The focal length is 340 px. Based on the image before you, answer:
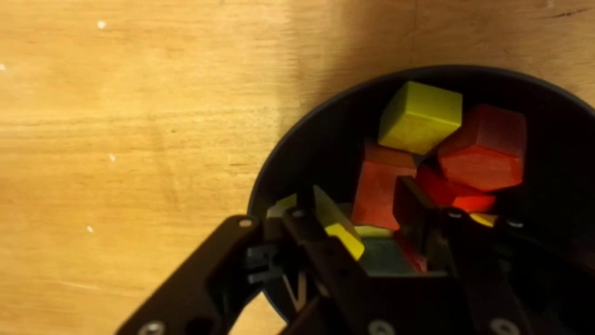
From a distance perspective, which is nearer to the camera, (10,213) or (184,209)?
(184,209)

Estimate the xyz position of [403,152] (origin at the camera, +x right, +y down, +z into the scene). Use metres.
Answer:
(0.055, -0.009, 0.181)

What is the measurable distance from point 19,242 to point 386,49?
0.33m

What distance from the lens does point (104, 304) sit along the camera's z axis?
30.8 cm

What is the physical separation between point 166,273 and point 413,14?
0.846 ft

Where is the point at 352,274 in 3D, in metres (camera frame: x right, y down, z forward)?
(0.014, 0.027, 0.086)

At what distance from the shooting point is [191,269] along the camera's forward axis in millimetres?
94

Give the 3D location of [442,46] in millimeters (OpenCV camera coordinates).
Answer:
(76, -65, 181)

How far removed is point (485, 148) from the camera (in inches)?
5.93

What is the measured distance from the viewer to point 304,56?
0.635 ft

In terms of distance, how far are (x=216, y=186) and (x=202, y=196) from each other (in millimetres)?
14

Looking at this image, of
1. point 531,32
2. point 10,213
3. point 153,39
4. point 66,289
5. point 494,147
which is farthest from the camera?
point 66,289

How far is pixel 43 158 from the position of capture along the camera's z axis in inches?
9.93

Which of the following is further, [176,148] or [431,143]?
[176,148]

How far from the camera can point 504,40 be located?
17.5 cm

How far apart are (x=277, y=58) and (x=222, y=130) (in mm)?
59

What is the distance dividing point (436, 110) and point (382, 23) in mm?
62

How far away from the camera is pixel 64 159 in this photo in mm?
249

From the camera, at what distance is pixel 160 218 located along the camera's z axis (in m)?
0.26

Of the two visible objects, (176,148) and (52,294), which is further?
(52,294)

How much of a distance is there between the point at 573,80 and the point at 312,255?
0.18 m

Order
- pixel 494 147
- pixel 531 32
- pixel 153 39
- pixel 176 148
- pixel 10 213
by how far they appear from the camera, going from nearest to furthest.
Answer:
1. pixel 494 147
2. pixel 531 32
3. pixel 153 39
4. pixel 176 148
5. pixel 10 213

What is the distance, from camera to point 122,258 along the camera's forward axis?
0.922ft
